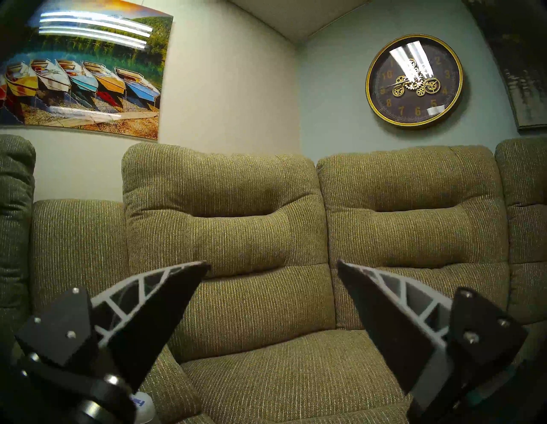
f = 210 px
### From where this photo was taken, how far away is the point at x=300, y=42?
It's about 175.9 centimetres away.

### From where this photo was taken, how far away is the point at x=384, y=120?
It's about 124.4 centimetres away.

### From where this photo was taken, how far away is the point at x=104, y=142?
It's about 82.4 centimetres away.

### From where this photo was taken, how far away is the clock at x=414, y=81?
It's about 105.8 centimetres away.

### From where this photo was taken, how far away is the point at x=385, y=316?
It's about 7.5 centimetres away.

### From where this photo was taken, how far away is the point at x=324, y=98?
It's about 157.1 centimetres away.

